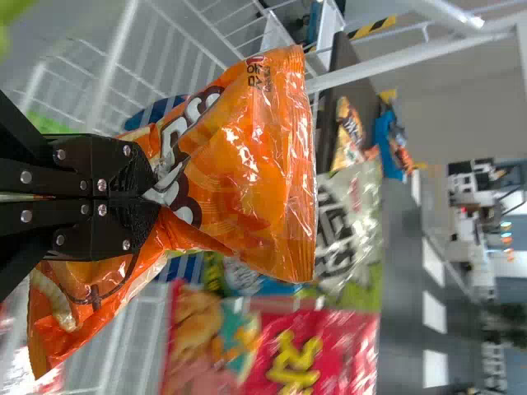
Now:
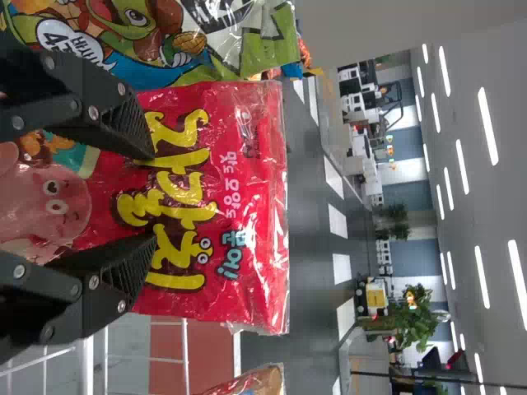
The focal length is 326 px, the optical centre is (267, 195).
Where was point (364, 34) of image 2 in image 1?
[473, 136]
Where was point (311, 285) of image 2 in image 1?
[396, 382]
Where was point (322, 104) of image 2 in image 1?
[425, 184]
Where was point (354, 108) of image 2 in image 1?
[463, 189]
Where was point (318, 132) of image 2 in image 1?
[418, 212]
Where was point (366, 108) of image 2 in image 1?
[479, 189]
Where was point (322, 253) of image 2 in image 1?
[412, 346]
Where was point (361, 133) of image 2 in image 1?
[469, 217]
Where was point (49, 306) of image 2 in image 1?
on the gripper
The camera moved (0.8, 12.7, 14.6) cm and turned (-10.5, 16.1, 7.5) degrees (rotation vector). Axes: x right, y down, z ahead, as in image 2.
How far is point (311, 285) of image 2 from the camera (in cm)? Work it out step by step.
In image 1: (396, 382)
Lens distortion: small
With the camera's turn undone = (396, 382) rotated by (10.5, -16.1, -7.5) degrees = (309, 290)
Disparity in y = 290 − 285 = 5 px, too small to triangulate
Depth ≈ 445.6 cm
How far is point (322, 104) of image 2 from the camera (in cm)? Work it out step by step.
In image 1: (425, 184)
Lens distortion: small
With the camera's turn undone = (425, 184) rotated by (10.5, -16.1, -7.5) degrees = (319, 113)
Disparity in y = 113 − 104 = 9 px, too small to triangulate
Depth ≈ 623.3 cm
